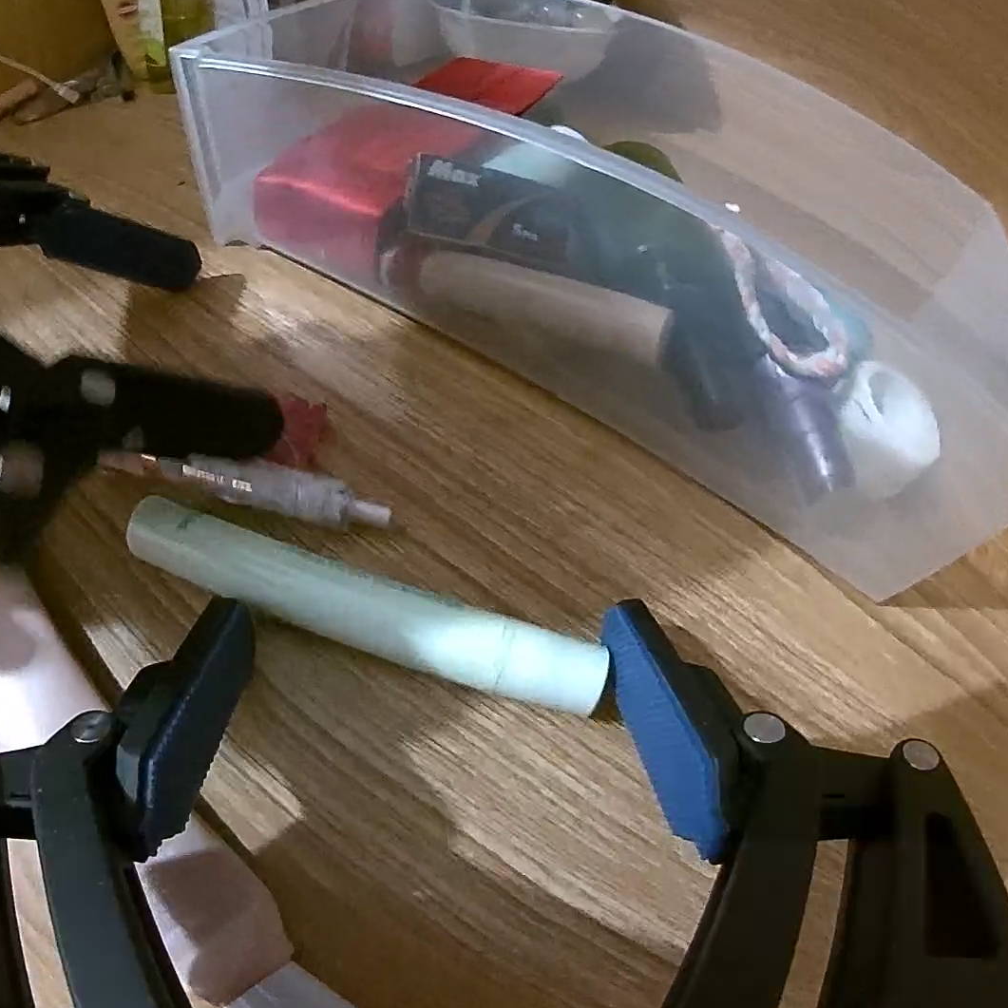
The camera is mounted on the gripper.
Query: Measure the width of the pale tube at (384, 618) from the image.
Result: ~0.6 inches.
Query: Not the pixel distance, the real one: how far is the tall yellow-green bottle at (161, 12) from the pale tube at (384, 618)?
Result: ~13.8 inches.
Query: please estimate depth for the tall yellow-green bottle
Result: ~9.5 inches.
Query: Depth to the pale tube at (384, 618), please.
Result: ~4.5 inches.
